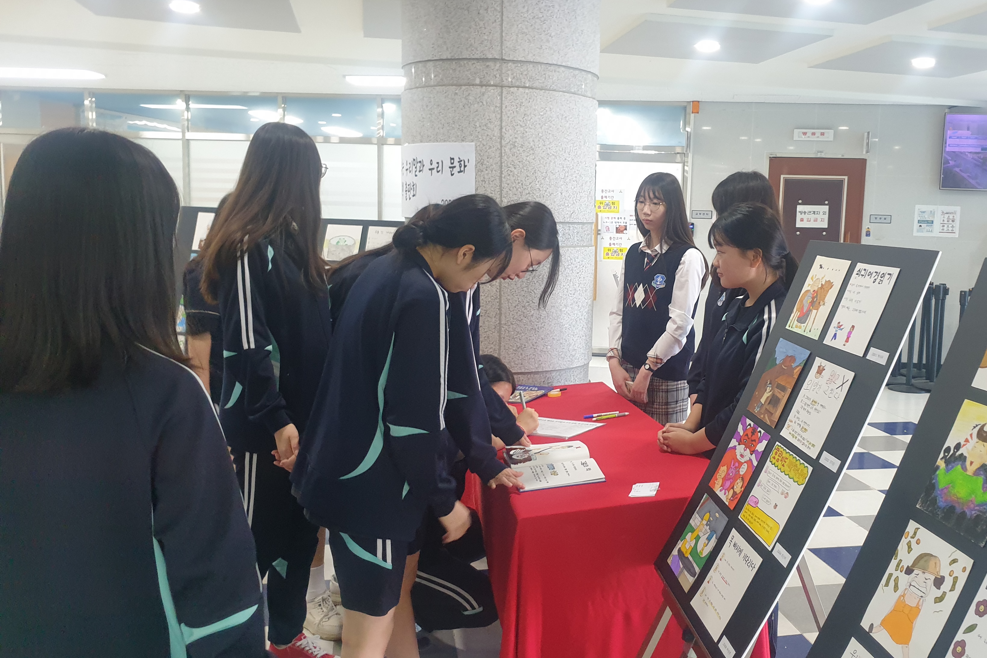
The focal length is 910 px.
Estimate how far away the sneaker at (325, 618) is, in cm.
321.1
